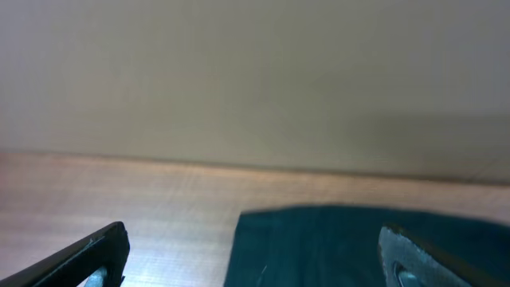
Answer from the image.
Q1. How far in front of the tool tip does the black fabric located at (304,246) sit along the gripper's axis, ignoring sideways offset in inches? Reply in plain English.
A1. 4.9 inches or so.

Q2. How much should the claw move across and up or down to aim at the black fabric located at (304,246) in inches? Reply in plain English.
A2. 2.0 inches to the right and 5.6 inches down.

